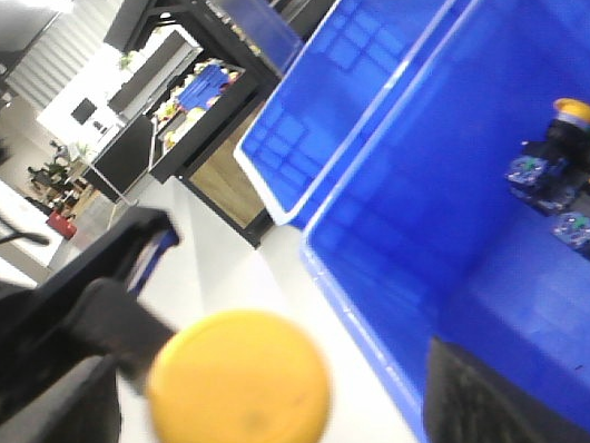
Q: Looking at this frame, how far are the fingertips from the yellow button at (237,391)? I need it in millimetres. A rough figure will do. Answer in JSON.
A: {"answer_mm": 10}
